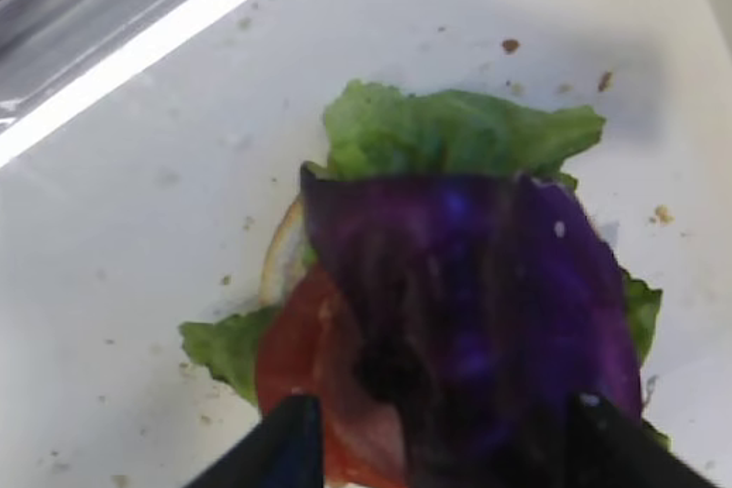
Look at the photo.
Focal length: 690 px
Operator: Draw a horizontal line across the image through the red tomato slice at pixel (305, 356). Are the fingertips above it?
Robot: no
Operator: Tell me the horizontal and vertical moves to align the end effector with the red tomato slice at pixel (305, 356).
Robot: 2.9 centimetres left, 0.3 centimetres up
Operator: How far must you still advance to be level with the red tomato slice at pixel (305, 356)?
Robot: 2.8 centimetres
